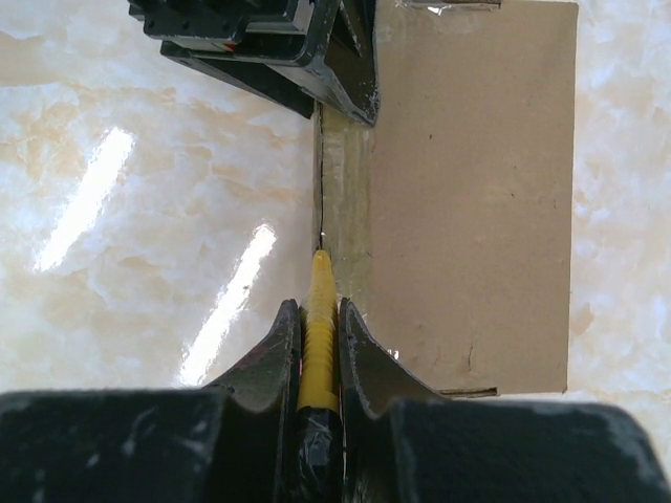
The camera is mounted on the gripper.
camera to the box at (472, 189) distance pls ~8.2 in.
Compare the depth of pixel (655, 194) and pixel (405, 124). Which is farther? Pixel (655, 194).
I want to know how far the box at (472, 189) is from pixel (405, 124). ~1.9 in.
